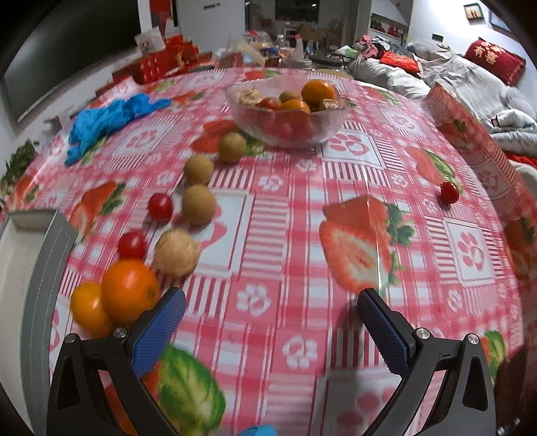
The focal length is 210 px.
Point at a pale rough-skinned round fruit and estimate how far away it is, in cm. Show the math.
Location: (198, 202)
Edges: (198, 225), (199, 184)
Apparent size = √((199 − 198)² + (225 − 184)²) = 41 px
Actual size ≈ 2.7 cm
Depth = focal length × actual size / apparent size = 210 × 2.7 / 41 = 13.8 cm
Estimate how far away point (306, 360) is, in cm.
9.5
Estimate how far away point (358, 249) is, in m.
0.13
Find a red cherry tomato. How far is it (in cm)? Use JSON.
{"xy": [131, 246], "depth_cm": 11.2}
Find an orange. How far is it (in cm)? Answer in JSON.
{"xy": [129, 283], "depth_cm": 8.4}
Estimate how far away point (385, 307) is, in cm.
8.3
